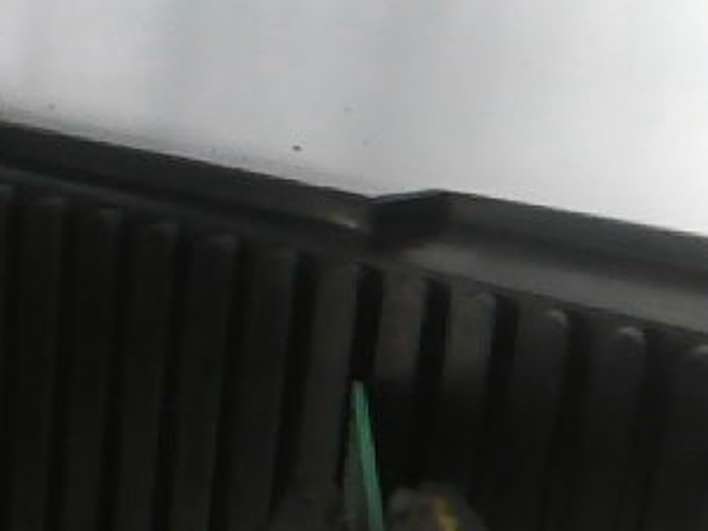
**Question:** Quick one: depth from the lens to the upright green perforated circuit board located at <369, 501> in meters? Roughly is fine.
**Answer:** 0.12

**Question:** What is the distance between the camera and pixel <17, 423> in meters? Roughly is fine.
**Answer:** 0.18

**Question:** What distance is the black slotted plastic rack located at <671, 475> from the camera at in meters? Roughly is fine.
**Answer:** 0.14

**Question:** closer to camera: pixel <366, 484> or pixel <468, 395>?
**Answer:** pixel <366, 484>

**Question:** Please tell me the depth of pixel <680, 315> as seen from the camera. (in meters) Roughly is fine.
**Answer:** 0.15

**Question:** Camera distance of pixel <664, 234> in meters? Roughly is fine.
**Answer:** 0.17

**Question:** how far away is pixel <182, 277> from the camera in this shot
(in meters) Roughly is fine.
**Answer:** 0.17

